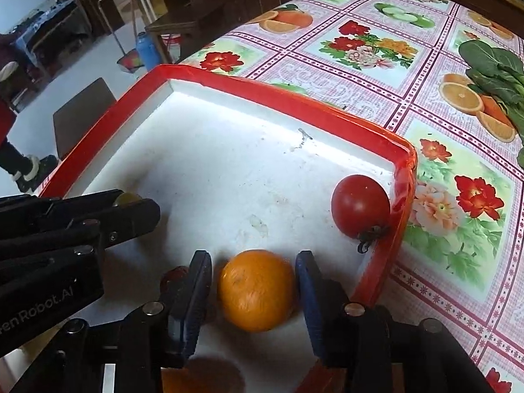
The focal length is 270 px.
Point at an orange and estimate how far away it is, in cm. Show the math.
Position in the image: (257, 291)
Edge pixels: (217, 295), (296, 286)
Size in the image = √((296 - 217)² + (295 - 286)²) = 80 px
Real size ≈ 3.1 cm
Depth = focal length × real size / size in the image = 270 × 3.1 / 80 = 10.5 cm
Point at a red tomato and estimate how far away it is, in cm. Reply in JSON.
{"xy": [360, 206], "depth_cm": 11.4}
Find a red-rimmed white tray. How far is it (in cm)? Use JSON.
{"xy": [252, 85], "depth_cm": 16.3}
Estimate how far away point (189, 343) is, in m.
0.07
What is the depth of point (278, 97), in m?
0.16
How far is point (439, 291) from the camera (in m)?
0.11
